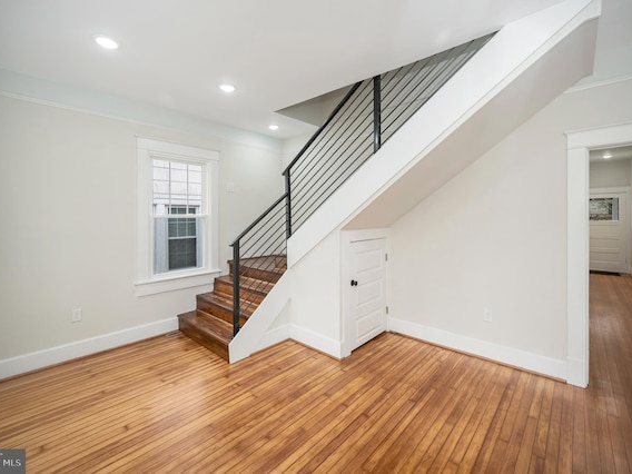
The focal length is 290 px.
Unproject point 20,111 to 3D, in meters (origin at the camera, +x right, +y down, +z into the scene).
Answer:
(-2.72, -1.15, 2.60)

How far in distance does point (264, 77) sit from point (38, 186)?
2384 millimetres

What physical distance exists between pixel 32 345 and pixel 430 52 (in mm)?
4423

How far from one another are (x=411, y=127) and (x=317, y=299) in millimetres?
1957

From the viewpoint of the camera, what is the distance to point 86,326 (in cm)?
301

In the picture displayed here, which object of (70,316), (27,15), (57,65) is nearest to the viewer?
(27,15)

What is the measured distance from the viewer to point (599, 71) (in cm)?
248

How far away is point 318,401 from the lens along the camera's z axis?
235 centimetres

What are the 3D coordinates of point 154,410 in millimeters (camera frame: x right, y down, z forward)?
(-1248, 1330, 2210)

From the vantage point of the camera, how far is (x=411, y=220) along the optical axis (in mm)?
3553

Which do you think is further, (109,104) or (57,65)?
(109,104)

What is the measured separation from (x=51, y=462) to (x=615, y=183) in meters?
10.8

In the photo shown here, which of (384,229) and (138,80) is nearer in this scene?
(138,80)

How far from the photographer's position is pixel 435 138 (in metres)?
2.34

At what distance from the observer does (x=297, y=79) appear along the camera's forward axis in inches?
109

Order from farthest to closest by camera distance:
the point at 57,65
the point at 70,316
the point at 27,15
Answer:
the point at 70,316 > the point at 57,65 > the point at 27,15

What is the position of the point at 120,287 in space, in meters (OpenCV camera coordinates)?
(-2.22, 0.57, 3.25)

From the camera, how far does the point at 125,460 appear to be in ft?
5.71

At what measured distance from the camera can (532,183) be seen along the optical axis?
9.15 ft

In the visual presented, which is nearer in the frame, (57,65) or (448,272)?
(57,65)

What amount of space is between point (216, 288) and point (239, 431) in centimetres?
222

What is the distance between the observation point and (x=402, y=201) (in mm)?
3168

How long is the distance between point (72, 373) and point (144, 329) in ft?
2.63
